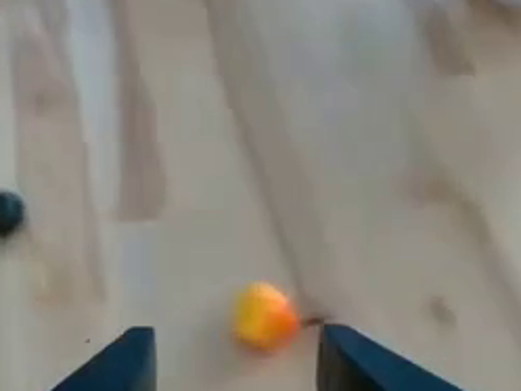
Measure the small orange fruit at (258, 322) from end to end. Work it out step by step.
Real span ≈ 3.1 cm
Opposite edges: (242, 339), (286, 294)
Span in the image = √((286 − 242)² + (339 − 294)²) = 63 px
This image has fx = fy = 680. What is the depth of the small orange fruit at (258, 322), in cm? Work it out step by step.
Distance = focal length × real span / span in the image = 680 × 3.1 / 63 = 33.5 cm
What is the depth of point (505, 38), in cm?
46.9
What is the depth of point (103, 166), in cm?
40.5
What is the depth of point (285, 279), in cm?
36.6
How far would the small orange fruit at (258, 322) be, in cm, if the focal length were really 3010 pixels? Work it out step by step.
Distance = focal length × real span / span in the image = 3010 × 3.1 / 63 = 148.1 cm
